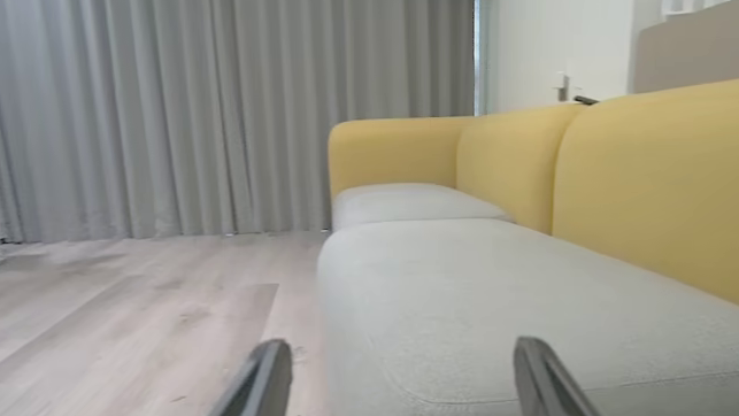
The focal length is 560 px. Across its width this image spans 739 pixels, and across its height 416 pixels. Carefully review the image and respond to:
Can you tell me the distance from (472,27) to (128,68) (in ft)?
6.835

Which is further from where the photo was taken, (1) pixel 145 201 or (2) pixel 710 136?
(1) pixel 145 201

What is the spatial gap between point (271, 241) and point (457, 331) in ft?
8.912

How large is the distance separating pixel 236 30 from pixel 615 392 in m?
3.431

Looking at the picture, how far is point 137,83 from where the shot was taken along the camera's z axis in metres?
3.557

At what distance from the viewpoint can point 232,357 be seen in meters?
1.554

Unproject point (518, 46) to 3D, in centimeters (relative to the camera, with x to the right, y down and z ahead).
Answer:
(72.9, -77.3, 287.4)

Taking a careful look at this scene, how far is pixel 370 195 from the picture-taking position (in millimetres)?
2378

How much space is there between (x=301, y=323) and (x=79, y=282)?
49.74 inches

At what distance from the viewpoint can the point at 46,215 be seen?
3550 millimetres

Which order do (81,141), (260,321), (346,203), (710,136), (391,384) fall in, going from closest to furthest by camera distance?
1. (391,384)
2. (710,136)
3. (260,321)
4. (346,203)
5. (81,141)

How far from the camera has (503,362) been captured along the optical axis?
1.901ft

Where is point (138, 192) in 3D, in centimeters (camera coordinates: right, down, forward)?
(-141.5, -8.4, 359.9)

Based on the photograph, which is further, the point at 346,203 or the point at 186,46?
the point at 186,46

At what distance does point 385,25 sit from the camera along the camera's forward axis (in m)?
3.665

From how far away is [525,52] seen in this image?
109.17 inches

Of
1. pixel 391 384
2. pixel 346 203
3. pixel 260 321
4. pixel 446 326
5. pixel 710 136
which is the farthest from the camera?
pixel 346 203

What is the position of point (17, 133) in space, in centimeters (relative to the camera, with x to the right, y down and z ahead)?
(-206.8, -42.6, 351.2)

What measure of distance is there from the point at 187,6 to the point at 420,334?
3.346 m

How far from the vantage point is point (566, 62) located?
230.4cm

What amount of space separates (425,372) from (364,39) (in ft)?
10.809

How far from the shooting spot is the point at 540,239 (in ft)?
4.031

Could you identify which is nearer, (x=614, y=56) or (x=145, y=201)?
(x=614, y=56)
